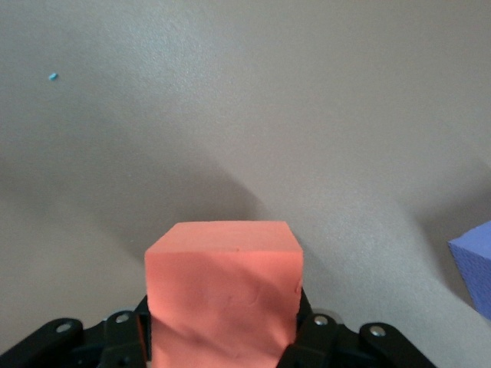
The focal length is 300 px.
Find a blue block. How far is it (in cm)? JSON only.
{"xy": [471, 248], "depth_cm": 18.6}
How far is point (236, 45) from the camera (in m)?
0.195
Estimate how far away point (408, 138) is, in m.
0.201
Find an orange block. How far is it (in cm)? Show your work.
Position in the image: (224, 279)
Edge pixels: (147, 294), (300, 294)
Span in pixels = 300 - 147 = 153 px
True span ~ 5.9 cm
Depth = focal length * true span / span in pixels = 300 * 5.9 / 153 = 11.6 cm
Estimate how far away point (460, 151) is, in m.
0.202
